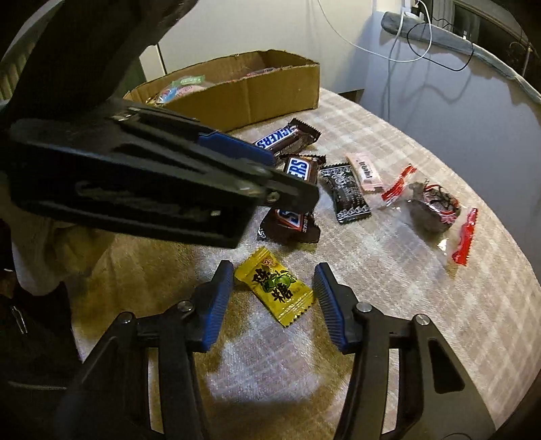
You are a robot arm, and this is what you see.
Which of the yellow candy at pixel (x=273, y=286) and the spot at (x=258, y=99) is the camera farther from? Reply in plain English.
It would be the spot at (x=258, y=99).
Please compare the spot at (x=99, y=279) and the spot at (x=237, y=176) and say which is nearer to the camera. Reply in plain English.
That's the spot at (x=237, y=176).
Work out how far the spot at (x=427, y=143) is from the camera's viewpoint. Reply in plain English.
Its depth is about 49.6 cm.
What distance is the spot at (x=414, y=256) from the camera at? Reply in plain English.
Roughly 12.5 cm.
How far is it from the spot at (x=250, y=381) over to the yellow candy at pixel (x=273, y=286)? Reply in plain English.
Close to 6.0 cm.
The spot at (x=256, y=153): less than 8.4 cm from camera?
no
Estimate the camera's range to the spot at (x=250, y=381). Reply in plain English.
It's roughly 8.8 cm from the lens.
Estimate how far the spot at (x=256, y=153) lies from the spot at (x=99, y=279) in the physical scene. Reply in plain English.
16.9 cm or so.
